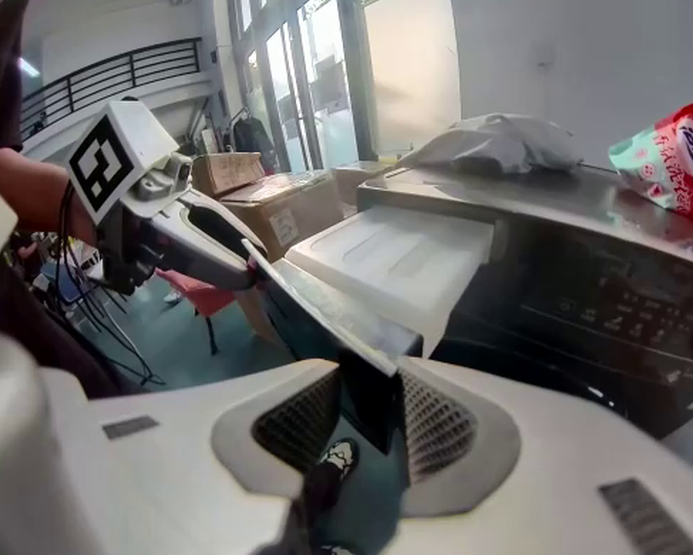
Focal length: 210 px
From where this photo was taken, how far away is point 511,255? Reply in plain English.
Measured from the camera, point 511,255 is 0.17 metres away.
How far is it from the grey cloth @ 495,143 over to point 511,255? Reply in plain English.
A string stretched from the grey cloth @ 495,143 to point 511,255 would measure 0.21 metres.
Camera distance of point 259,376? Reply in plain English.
The z-distance from the camera to point 259,376 is 0.08 metres.
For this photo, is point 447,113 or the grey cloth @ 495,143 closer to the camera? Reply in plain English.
Of the two, point 447,113 and the grey cloth @ 495,143, the one nearest the camera is the grey cloth @ 495,143.
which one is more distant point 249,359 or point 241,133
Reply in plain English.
Seen from the camera, of point 249,359 and point 241,133 the further one is point 241,133.
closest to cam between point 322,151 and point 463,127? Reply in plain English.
Checking point 322,151 against point 463,127, the one with less depth is point 463,127.
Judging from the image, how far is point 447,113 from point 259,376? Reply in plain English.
The vector from point 447,113 to point 259,376 has a length of 1.59 metres.
